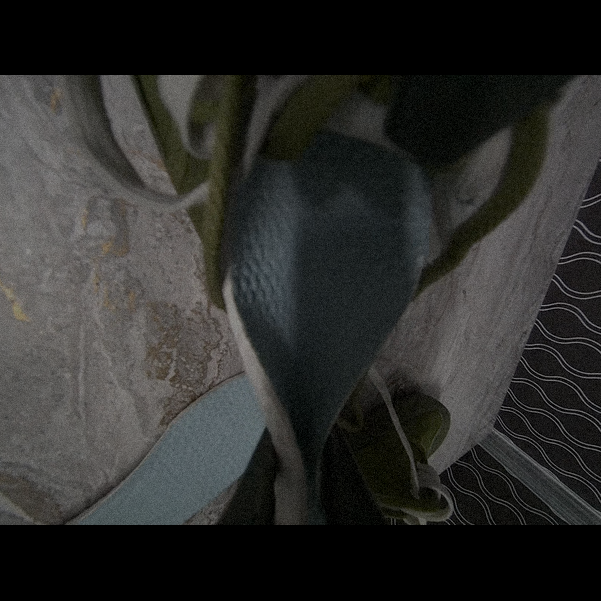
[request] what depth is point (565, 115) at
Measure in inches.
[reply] 9 in.
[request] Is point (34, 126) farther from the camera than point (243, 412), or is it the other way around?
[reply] Point (243, 412).
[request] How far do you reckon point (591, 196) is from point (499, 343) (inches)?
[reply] 9 in.
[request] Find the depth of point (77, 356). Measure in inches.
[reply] 5 in.
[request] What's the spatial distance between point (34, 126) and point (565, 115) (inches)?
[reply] 16 in.
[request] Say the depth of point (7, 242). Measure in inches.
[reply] 4 in.
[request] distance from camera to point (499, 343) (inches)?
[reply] 16 in.
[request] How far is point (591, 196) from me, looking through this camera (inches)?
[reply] 13 in.
